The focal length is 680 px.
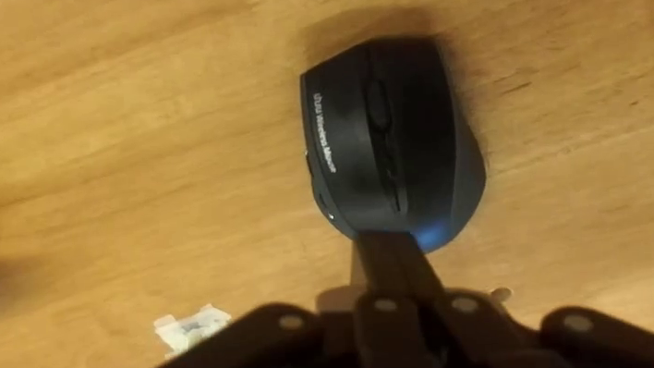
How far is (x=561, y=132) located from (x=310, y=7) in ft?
0.381

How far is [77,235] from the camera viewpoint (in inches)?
12.34

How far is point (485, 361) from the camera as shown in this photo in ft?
0.356

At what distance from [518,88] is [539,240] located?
0.263 feet

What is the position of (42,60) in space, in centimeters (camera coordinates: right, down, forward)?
(-11.4, -5.0, 26.3)

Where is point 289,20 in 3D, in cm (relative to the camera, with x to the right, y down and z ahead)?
(-1.5, -6.2, 25.9)

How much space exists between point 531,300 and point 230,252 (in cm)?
14.9

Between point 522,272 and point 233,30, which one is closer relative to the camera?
point 233,30

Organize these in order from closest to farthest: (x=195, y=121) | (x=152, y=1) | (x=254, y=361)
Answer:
(x=254, y=361)
(x=152, y=1)
(x=195, y=121)

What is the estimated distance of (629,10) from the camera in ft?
0.863

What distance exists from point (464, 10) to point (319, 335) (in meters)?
0.173

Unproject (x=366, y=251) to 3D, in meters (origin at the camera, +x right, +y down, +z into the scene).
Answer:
(0.009, 0.016, 0.156)

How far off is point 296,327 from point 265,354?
0.034ft

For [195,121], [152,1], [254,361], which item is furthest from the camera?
[195,121]

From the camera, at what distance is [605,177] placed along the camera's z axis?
0.997 feet

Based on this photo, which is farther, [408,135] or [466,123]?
[466,123]

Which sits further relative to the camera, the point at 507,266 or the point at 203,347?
the point at 507,266

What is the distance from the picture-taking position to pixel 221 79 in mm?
272

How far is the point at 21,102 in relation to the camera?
0.897ft

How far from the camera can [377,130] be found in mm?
255

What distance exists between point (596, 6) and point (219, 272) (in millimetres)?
197

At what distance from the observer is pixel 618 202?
311 millimetres

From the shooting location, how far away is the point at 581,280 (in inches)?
13.24
